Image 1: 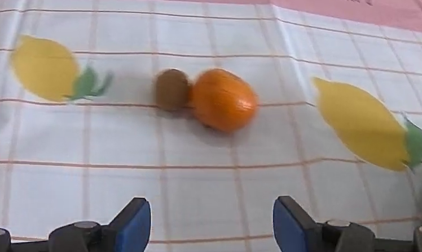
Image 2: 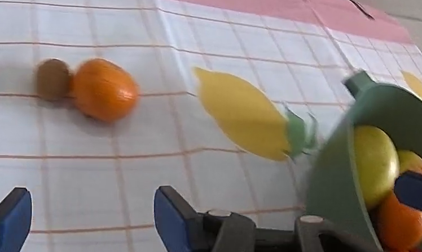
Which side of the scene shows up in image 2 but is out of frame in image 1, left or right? right
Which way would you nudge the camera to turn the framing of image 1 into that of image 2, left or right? right
